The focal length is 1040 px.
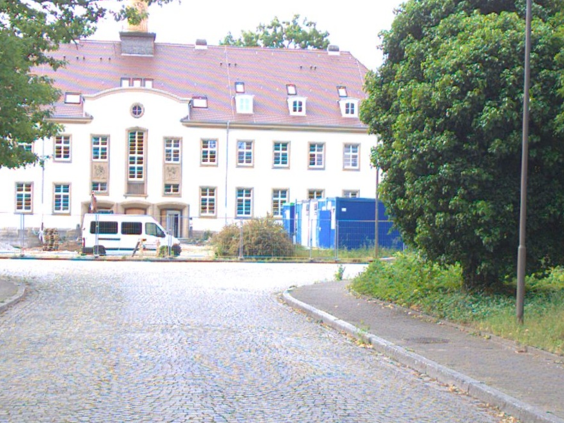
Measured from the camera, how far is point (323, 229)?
2230 inches

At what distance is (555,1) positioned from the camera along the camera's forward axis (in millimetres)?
20059

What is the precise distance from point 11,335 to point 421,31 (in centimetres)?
971

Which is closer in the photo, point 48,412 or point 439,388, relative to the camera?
point 48,412

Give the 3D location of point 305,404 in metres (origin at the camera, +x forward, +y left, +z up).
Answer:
(9.41, -0.22, -1.67)

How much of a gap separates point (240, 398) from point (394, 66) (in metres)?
12.0

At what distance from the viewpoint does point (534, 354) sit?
13.6 m

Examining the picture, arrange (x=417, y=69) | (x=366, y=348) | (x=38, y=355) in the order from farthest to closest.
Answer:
1. (x=417, y=69)
2. (x=366, y=348)
3. (x=38, y=355)

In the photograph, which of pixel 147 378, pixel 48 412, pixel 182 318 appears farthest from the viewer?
pixel 182 318

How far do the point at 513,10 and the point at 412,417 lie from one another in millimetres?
12726

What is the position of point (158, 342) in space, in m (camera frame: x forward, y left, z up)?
(14.46, 1.71, -1.74)

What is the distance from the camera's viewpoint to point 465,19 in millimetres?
19781

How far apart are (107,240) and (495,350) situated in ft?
142

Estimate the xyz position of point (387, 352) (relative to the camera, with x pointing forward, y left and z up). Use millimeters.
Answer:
(14639, -1491, -1896)

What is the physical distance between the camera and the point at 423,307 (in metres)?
19.8

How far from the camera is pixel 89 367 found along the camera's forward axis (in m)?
12.1

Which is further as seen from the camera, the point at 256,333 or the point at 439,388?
the point at 256,333

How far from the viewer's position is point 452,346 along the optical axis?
14.6 meters

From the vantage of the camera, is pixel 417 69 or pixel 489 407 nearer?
pixel 489 407

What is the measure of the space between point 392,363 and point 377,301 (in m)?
8.88

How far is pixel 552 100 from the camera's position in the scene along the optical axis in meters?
18.1

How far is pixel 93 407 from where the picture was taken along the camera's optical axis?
30.2 ft

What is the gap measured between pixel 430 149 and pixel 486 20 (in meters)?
2.63
